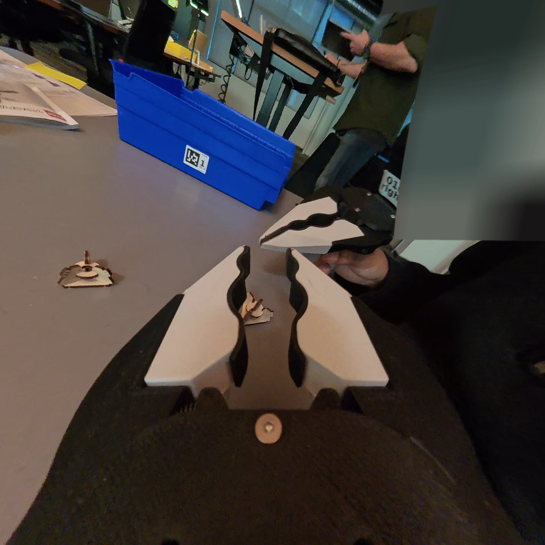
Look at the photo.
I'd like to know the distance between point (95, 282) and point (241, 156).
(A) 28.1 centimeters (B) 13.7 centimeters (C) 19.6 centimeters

A

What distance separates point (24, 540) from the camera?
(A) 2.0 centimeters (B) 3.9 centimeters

B

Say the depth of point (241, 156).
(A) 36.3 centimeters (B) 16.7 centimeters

A

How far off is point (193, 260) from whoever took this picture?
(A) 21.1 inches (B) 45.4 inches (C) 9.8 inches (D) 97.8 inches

C

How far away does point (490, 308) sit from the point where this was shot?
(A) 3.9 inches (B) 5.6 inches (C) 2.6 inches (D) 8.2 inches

D

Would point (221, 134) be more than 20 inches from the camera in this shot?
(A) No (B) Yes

A

